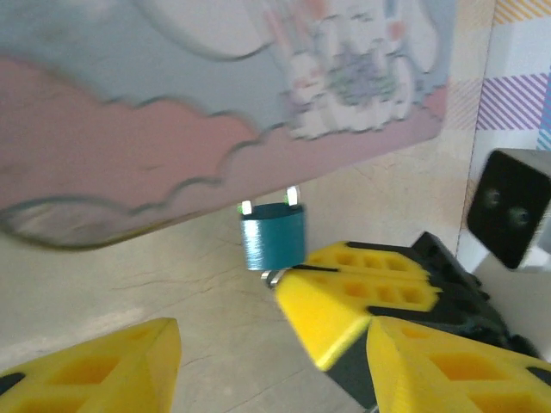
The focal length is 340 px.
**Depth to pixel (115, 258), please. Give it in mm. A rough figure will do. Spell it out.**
one hundred twenty-five millimetres

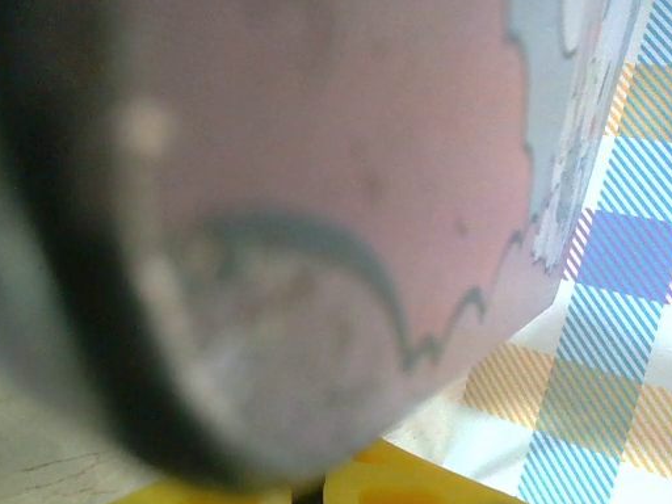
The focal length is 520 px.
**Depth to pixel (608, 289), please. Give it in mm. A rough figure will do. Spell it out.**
five hundred ninety-eight millimetres

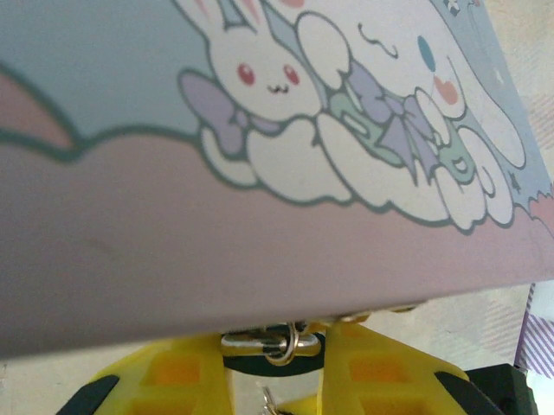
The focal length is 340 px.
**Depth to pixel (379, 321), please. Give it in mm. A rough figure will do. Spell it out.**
two hundred sixty-two millimetres

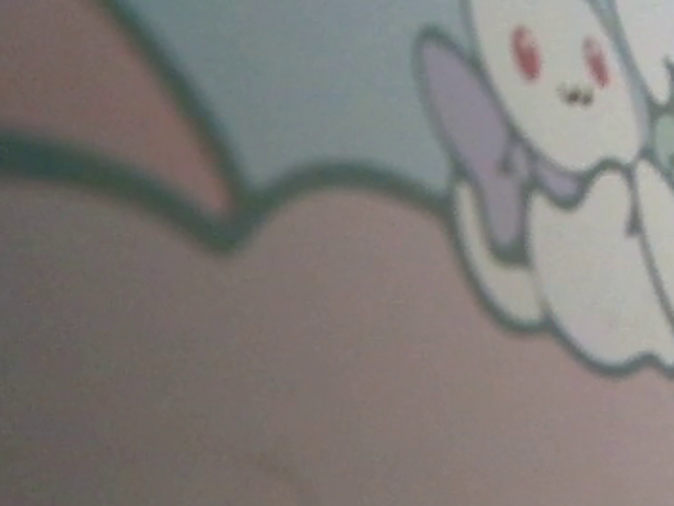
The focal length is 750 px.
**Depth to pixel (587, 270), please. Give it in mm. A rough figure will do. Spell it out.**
eighty-three millimetres

